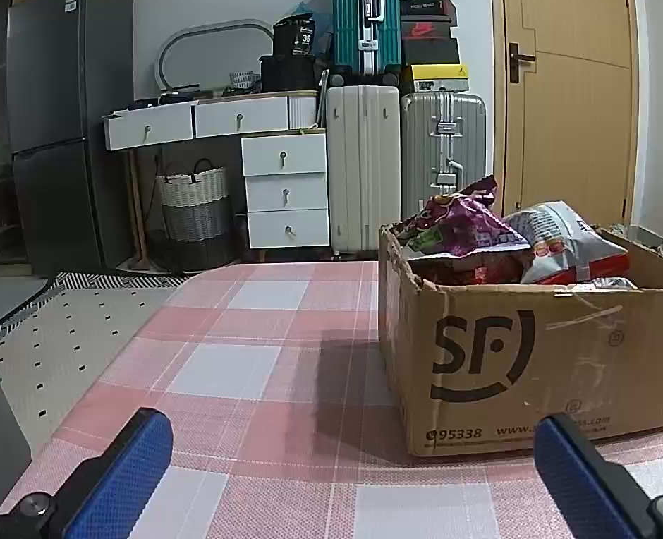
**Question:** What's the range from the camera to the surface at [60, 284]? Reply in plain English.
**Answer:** The distance between the lens and the surface at [60, 284] is 92.2 inches.

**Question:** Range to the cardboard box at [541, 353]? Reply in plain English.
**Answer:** The range from the camera to the cardboard box at [541, 353] is 9.4 inches.

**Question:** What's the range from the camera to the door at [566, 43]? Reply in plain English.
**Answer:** The door at [566, 43] has a depth from the camera of 93.8 inches.

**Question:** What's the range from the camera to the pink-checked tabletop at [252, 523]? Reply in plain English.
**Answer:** In camera coordinates, the pink-checked tabletop at [252, 523] has a depth of 8.9 inches.

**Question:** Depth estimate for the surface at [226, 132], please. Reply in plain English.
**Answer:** Looking through the camera, the surface at [226, 132] is about 80.3 inches away.

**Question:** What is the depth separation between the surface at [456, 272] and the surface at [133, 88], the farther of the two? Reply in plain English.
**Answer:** With the surface at [456, 272] set to zero depth, the surface at [133, 88] sits at 84.5 inches.

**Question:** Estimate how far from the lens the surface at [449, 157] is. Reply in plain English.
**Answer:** The distance from the camera to the surface at [449, 157] comes out to 75.0 inches.

